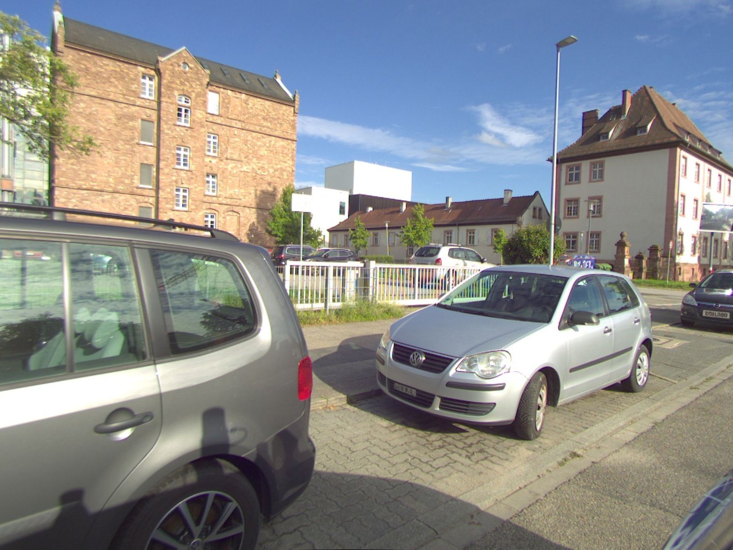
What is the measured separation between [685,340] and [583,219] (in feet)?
131

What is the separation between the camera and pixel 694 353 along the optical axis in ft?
25.7

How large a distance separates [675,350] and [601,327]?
14.9 ft

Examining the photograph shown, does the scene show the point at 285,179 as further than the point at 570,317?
Yes

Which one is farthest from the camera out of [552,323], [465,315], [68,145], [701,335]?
[701,335]

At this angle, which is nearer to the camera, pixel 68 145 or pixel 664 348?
pixel 68 145

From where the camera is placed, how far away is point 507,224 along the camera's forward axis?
51821mm

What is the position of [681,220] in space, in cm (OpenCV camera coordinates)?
(2690, -453, 3974)

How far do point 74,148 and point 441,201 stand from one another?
2343 inches

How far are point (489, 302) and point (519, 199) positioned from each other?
51257 millimetres

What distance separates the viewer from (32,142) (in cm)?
703

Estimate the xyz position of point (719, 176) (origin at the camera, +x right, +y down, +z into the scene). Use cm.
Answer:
(3519, -951, 4645)

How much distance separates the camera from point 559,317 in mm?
4336

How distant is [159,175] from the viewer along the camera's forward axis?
4088cm

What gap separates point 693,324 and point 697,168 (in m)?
38.9

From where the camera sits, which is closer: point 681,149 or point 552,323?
point 552,323

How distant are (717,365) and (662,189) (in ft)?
130

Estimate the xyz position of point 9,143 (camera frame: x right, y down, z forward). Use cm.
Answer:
(-584, -207, 726)

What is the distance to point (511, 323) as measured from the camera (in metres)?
4.18

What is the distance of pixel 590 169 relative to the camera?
4489 cm

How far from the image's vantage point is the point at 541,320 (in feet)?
13.8

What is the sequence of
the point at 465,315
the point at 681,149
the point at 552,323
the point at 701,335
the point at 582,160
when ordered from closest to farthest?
the point at 552,323 → the point at 465,315 → the point at 701,335 → the point at 681,149 → the point at 582,160

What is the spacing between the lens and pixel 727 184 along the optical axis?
4856 centimetres
